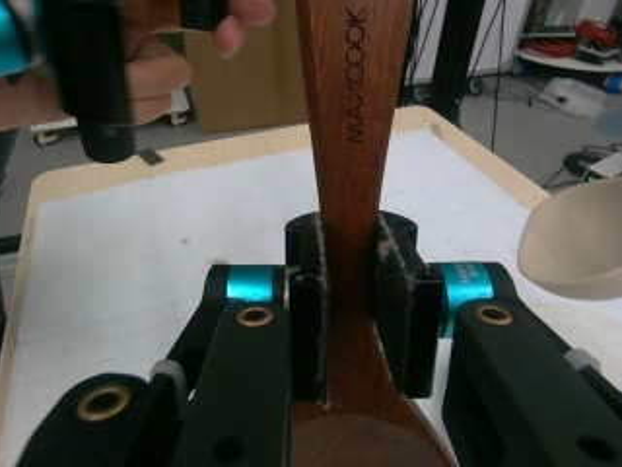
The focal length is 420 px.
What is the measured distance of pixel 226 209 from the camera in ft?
1.512

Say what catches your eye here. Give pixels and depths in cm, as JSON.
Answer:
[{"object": "dark wooden spoon", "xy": [352, 117], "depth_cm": 7.7}]

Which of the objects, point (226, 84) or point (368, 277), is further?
point (226, 84)

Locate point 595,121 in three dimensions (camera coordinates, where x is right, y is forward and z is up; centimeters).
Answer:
(139.6, 208.0, 54.8)

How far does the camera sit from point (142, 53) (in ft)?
0.597

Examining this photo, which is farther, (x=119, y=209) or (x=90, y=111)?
(x=119, y=209)

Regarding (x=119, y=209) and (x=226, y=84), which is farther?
(x=226, y=84)

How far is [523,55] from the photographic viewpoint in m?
2.390

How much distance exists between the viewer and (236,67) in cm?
174.6

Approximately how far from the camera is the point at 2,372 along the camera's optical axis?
309mm

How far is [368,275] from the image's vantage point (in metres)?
0.089

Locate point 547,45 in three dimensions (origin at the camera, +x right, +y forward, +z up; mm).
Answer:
(1337, 2398, 1063)

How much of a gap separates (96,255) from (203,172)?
16.7cm

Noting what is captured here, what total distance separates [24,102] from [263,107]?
69.86 inches

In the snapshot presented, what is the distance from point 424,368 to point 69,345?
0.332m

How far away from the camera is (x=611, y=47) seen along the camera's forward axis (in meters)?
2.287

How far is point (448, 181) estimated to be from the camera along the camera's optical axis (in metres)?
0.507

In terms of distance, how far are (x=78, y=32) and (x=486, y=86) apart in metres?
2.533
